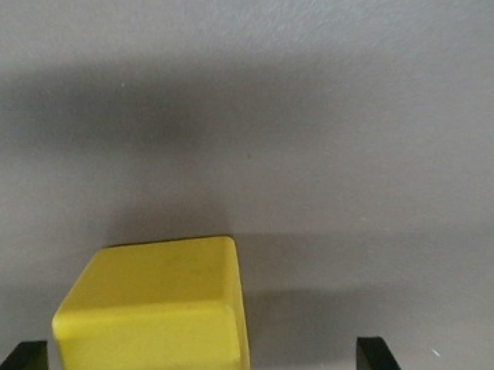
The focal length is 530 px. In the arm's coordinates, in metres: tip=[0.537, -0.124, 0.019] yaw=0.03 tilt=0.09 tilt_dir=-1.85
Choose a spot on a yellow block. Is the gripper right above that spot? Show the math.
Yellow block: pixel (161, 369)
Where the gripper would land: (202, 350)
Offset right in the image ≈ -0.010 m
Offset up in the image ≈ 0.005 m, after correcting for the viewing angle (in raw pixels, the point is below the landing spot)
Image right, in the arm's axes = (cos(yaw), sin(yaw)) = (cos(0.03), sin(0.03)) = (1.000, 0.030)
Image up, in the arm's axes = (-sin(yaw), cos(yaw)) = (-0.030, 1.000)
Move = offset right × image right + offset up × image up = -0.010 × (1.000, 0.030) + 0.005 × (-0.030, 1.000) = (-0.010, 0.005) m
New position = tip + move = (0.537, -0.124) + (-0.010, 0.005) = (0.527, -0.119) m
Distance to move = √((-0.010)² + 0.005²) = 0.011 m
Lined up (within 0.02 m)? 0.011 < 0.02, so yes
